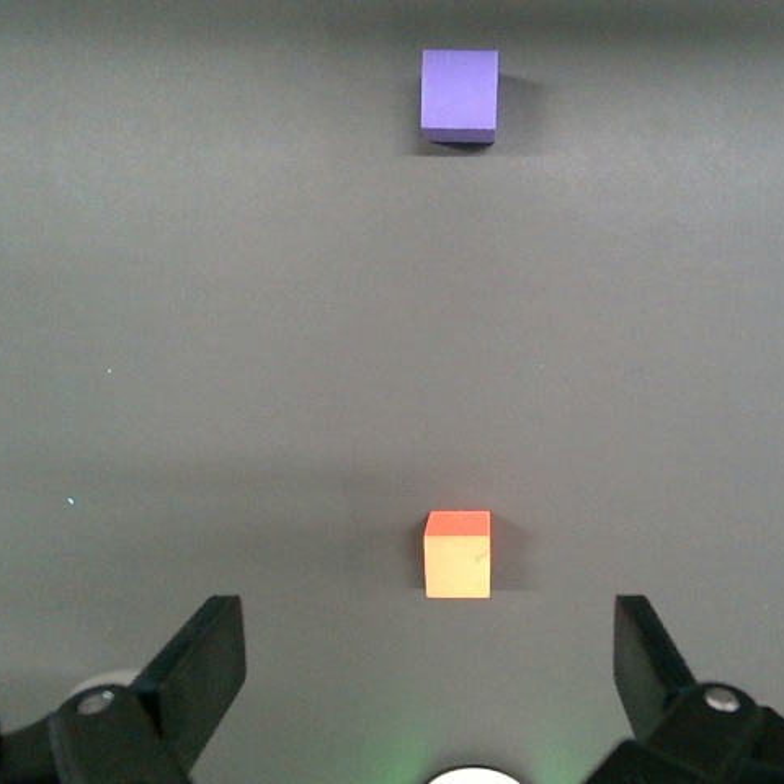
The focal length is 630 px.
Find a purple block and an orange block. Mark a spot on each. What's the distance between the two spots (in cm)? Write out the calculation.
Purple block: pixel (458, 92), depth ~ 51.6 cm
Orange block: pixel (458, 557), depth ~ 59.1 cm
Difference in the image plane ~ 40.1 cm
Depth difference = 59.1 - 51.6 = 7.5 cm
Distance = sqrt(difference in the image plane**2 + depth difference**2) = sqrt(40.1**2 + 7.5**2) = 40.8 cm
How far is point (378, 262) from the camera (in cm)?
59.8
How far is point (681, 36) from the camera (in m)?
0.547
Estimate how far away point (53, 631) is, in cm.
69.2
